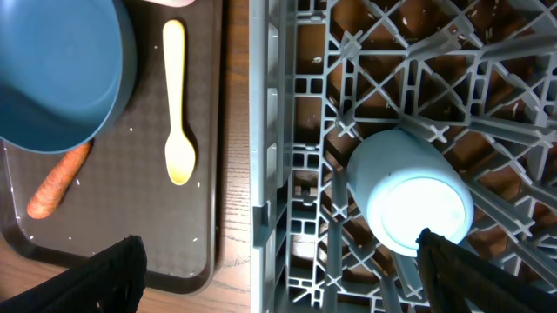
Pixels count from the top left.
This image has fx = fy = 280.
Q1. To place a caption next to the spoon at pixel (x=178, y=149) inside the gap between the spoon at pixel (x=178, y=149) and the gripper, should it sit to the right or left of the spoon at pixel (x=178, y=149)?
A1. right

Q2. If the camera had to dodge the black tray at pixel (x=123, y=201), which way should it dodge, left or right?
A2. right

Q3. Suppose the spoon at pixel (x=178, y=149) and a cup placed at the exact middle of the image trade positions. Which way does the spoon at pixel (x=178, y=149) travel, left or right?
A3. right

